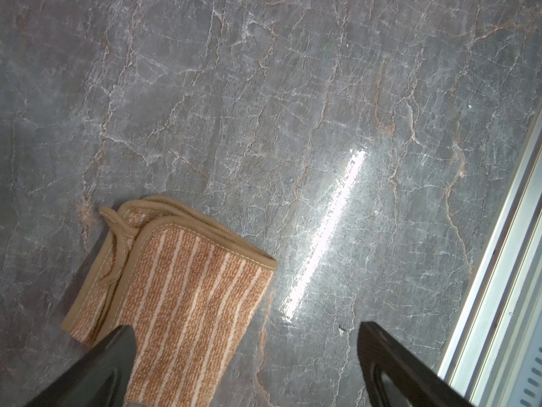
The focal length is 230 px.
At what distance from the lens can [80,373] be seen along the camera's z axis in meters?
0.063

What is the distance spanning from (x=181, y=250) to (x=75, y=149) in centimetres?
11.6

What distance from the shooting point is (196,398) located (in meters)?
0.163

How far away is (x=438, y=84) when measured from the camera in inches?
10.32

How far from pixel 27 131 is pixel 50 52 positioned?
0.063 metres

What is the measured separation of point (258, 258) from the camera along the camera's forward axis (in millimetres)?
183

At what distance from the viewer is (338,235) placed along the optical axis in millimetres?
230

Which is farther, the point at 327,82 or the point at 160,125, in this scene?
the point at 327,82

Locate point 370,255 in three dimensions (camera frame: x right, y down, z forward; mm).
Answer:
(95, 47, 239)

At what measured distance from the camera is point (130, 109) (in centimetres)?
18.4

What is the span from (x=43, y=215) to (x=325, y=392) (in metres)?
0.282

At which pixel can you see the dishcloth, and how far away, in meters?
(190, 302), 0.182 meters

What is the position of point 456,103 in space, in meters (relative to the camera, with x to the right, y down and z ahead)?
(0.192, -0.099, 0.267)

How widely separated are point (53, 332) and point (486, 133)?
44.7 centimetres

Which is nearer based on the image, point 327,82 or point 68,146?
point 68,146

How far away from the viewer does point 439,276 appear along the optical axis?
0.258 meters

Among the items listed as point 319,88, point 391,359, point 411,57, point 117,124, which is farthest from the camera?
point 411,57

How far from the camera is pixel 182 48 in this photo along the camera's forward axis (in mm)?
196
